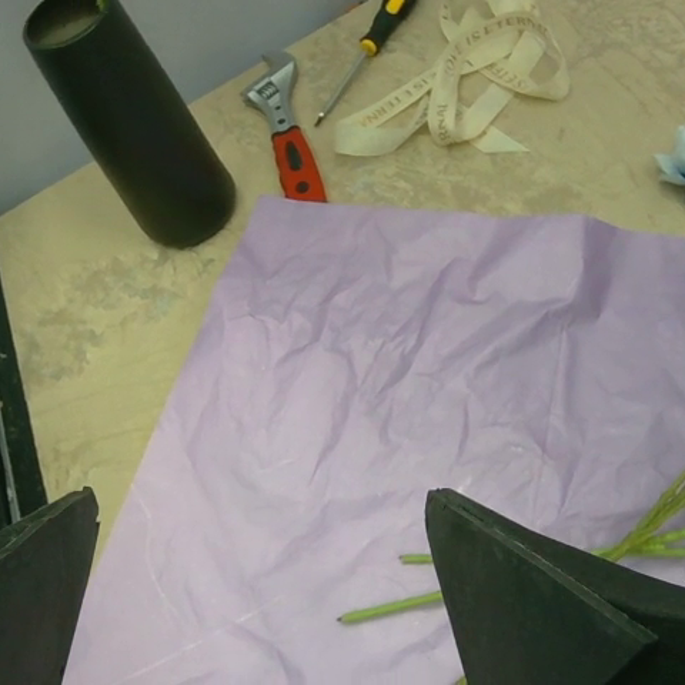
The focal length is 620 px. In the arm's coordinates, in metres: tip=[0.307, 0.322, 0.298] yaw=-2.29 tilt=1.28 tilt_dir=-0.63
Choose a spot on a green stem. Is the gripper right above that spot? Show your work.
Green stem: at (358, 614)
Spot straight below the gripper: (398, 628)
Gap right in the image ≈ -0.023 m
Gap up in the image ≈ 0.009 m
Image right, in the arm's axes = (cos(yaw), sin(yaw)) = (cos(-2.29), sin(-2.29)) = (-0.659, -0.752)
Image up, in the arm's axes = (-sin(yaw), cos(yaw)) = (0.752, -0.659)
Move = gap right * image right + gap up * image up = -0.023 * (-0.659, -0.752) + 0.009 * (0.752, -0.659) = (0.022, 0.011) m
Goal = tip + move = (0.307, 0.322) + (0.022, 0.011) = (0.329, 0.333) m
Distance to move = sqrt(0.022^2 + 0.011^2) = 0.025 m
Lined up (within 0.02 m)? 0.025 >= 0.02, so no
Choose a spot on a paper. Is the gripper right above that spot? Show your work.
Paper: at (501, 360)
Spot straight below the gripper: (398, 628)
Gap right in the image ≈ 0.092 m
Gap up in the image ≈ 0.165 m
Image right, in the arm's axes = (cos(yaw), sin(yaw)) = (cos(-2.29), sin(-2.29)) = (-0.659, -0.752)
Image up, in the arm's axes = (-sin(yaw), cos(yaw)) = (0.752, -0.659)
Move = gap right * image right + gap up * image up = 0.092 * (-0.659, -0.752) + 0.165 * (0.752, -0.659) = (0.063, -0.178) m
Goal = tip + move = (0.307, 0.322) + (0.063, -0.178) = (0.370, 0.144) m
Distance to move = sqrt(0.063^2 + (-0.178)^2) = 0.189 m
Lined up (within 0.02 m)? 0.189 >= 0.02, so no
